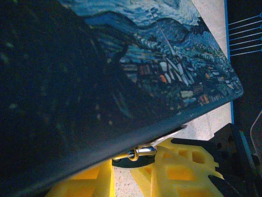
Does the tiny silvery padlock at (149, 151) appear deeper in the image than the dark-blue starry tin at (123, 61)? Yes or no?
yes
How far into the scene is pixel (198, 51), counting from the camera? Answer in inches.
3.6 in
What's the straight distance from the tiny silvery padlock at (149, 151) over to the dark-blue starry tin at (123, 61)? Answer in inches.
2.0 in
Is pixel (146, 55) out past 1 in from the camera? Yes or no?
yes
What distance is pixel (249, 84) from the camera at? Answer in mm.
550 mm
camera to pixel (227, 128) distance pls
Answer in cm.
15.0 cm
